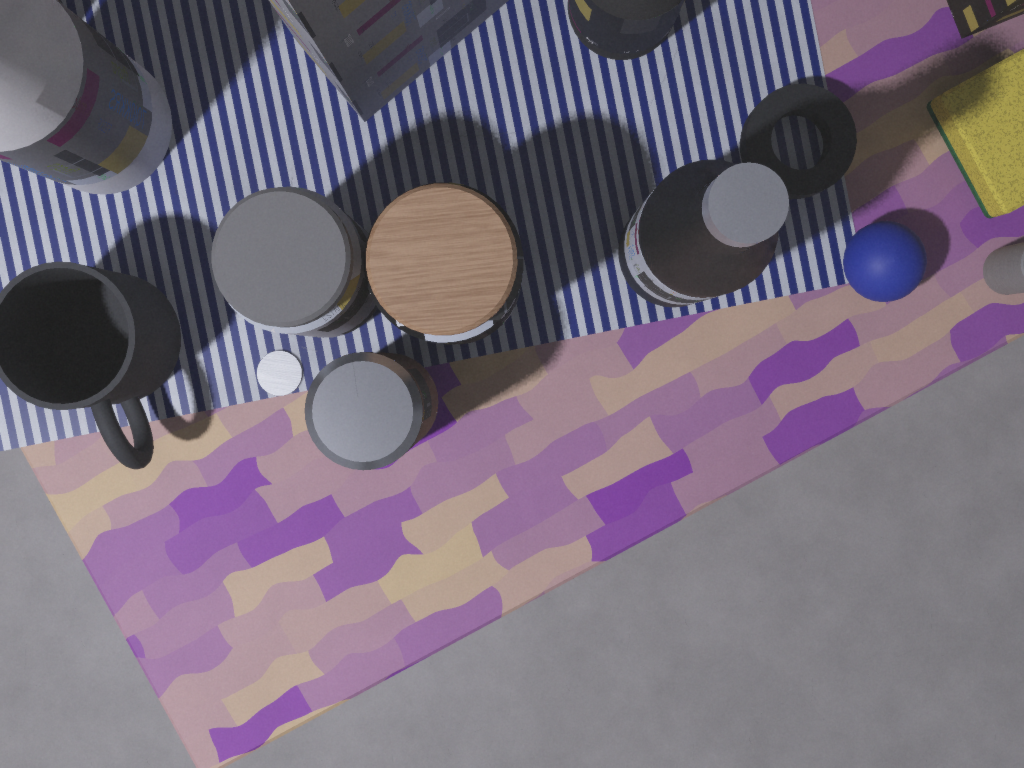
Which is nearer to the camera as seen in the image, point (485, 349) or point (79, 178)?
point (79, 178)

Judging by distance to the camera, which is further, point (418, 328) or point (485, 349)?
point (485, 349)

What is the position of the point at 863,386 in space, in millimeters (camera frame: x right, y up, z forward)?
(192, -1, 727)

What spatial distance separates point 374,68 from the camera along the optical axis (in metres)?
0.642

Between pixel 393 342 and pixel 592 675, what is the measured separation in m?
0.846

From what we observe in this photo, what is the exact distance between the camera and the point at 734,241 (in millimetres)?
496

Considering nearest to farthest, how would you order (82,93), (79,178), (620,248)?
(82,93)
(79,178)
(620,248)

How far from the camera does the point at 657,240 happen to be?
1.890 ft

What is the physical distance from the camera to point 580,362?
727 millimetres

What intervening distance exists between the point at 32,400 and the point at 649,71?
36.3 centimetres

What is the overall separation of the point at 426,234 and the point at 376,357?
59 millimetres

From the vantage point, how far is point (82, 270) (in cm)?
63.7

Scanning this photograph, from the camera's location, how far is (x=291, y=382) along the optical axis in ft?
2.378

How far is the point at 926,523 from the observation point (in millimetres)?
1480

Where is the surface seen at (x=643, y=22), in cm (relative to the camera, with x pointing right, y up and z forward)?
(6.3, 17.4, 64.3)

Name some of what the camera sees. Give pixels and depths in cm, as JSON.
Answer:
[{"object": "can", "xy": [370, 408], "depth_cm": 59.3}, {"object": "mug", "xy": [88, 347], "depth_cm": 72.2}]

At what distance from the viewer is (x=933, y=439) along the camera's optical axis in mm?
1478

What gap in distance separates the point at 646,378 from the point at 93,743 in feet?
3.325
